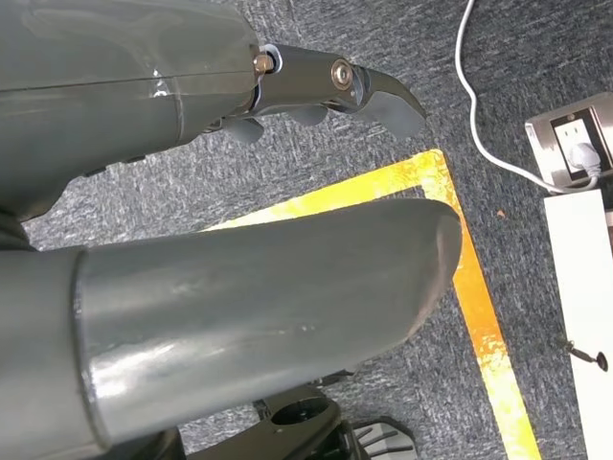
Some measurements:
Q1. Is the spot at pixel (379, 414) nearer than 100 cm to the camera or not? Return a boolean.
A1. true

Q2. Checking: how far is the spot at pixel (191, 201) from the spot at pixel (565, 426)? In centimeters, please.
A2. 76.7 cm

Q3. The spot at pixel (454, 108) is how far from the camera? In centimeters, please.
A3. 68.7 cm

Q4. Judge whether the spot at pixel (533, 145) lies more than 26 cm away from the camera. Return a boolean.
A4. true

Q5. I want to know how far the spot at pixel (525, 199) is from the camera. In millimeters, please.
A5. 661 mm

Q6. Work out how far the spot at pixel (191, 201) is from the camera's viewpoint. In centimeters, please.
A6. 83.0 cm

